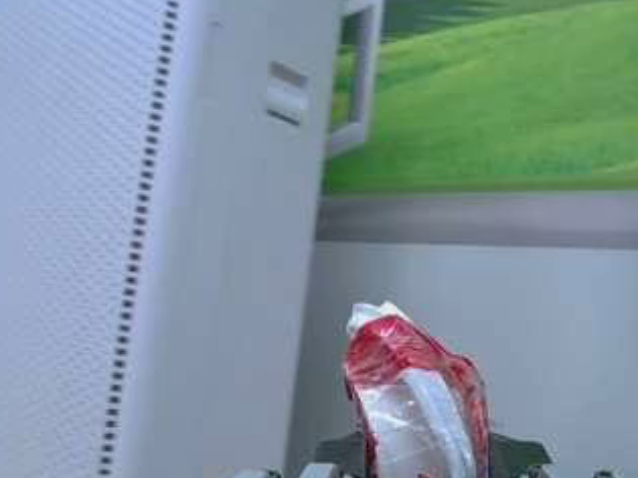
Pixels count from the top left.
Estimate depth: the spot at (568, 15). Looks like 117.9 cm.
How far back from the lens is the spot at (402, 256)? Estimated at 131.1 cm.
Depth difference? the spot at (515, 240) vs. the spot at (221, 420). 17.0 cm.
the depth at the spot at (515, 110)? Estimated at 121.2 cm.
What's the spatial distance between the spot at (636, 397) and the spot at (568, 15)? Roughly 57.5 cm in a straight line.
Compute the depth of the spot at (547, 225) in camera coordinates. Looks like 114.4 cm.
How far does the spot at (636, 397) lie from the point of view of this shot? I'd estimate 101.2 cm.
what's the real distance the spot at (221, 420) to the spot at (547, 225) Approximately 54.0 cm.
